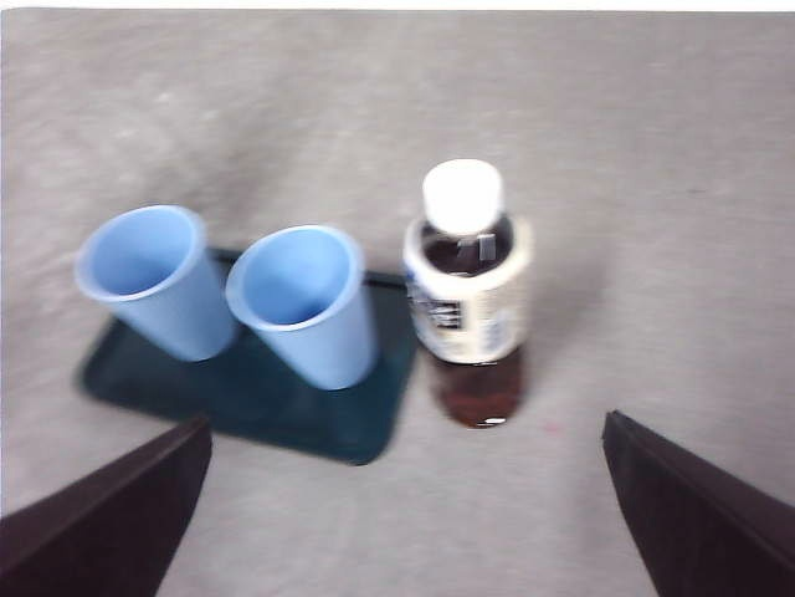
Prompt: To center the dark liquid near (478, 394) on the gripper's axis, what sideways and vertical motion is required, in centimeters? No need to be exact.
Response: 4 centimeters to the right and 11 centimeters down

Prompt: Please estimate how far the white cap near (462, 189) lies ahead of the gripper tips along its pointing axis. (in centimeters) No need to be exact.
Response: ~14 centimeters

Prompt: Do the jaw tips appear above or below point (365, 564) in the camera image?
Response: above

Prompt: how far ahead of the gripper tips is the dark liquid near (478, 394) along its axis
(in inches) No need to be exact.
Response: ~8 inches

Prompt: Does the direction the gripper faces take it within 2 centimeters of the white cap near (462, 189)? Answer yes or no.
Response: no

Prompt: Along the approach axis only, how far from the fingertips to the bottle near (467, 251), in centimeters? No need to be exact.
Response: ~14 centimeters

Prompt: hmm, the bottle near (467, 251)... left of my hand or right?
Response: right

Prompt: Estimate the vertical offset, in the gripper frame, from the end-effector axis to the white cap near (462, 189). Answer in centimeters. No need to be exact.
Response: 3 centimeters up

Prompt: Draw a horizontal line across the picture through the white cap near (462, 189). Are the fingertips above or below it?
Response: below

